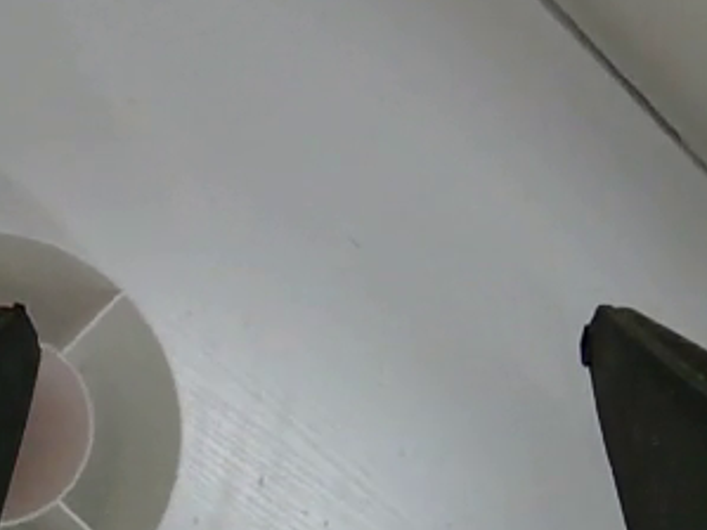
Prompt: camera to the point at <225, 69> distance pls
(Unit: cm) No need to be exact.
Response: Roughly 52 cm

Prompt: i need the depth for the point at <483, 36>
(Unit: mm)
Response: Roughly 639 mm

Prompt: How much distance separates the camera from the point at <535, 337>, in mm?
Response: Roughly 600 mm

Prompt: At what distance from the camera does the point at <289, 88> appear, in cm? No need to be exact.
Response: Roughly 54 cm

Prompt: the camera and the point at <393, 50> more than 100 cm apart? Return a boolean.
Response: False

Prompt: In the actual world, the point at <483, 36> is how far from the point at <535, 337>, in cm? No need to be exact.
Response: Roughly 21 cm

